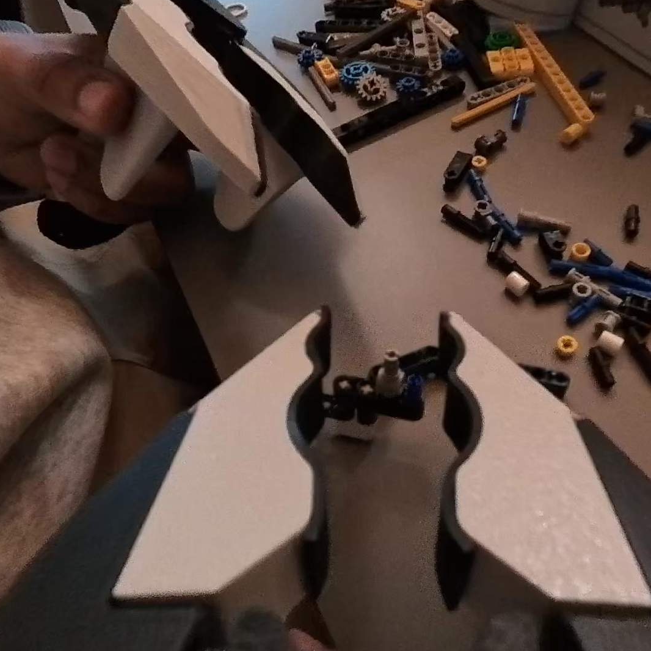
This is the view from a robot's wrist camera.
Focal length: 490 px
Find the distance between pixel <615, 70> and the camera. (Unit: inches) Approximately 10.8 inches.
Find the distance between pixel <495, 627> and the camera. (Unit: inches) Approximately 2.1 inches.
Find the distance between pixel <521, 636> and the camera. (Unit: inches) Approximately 2.1 inches.
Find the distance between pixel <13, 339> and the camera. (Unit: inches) Approximately 7.6 inches.
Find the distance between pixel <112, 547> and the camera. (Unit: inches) Approximately 2.8 inches.
